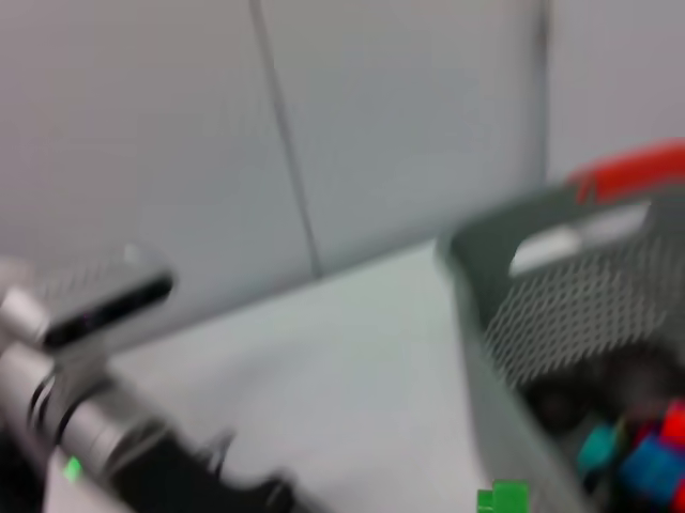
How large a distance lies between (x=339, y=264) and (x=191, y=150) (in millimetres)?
232

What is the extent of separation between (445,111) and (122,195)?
374 mm

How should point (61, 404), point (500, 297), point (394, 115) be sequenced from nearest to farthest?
1. point (61, 404)
2. point (500, 297)
3. point (394, 115)

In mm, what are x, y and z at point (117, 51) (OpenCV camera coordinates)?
(-223, -199, 630)

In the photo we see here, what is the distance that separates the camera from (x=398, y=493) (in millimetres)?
510

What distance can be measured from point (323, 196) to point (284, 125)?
10.0cm

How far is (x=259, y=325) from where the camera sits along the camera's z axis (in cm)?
71.3

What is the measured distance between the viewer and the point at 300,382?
628 mm

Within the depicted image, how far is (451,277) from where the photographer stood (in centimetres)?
40.9

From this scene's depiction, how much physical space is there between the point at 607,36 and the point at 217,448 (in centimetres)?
52.7

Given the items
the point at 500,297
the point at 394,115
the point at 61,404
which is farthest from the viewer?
the point at 394,115

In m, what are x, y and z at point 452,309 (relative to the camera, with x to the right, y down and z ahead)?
(0.107, 0.053, 0.670)

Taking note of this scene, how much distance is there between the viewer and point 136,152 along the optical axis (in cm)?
68.6

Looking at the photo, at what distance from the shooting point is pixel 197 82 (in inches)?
26.18

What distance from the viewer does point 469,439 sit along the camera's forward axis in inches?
21.08

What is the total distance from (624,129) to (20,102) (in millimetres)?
588

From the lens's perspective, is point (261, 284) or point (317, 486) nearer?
point (317, 486)

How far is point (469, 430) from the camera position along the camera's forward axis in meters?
0.542

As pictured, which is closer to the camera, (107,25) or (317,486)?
(317,486)

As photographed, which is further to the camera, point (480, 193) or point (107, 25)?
point (480, 193)

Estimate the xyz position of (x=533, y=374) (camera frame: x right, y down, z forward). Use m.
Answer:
(0.156, 0.099, 0.552)

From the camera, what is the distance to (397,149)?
2.501 ft

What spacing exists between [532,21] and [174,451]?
0.579 meters
